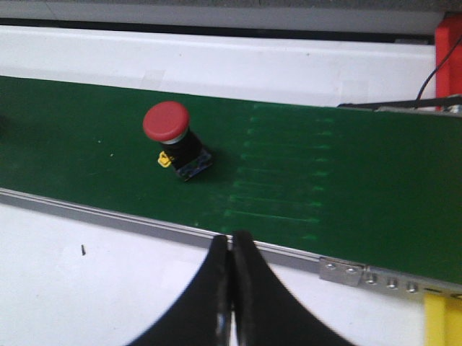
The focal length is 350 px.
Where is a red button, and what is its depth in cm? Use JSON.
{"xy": [166, 120], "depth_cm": 28.2}
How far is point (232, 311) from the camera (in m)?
0.096
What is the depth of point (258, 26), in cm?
50.5
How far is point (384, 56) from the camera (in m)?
0.453
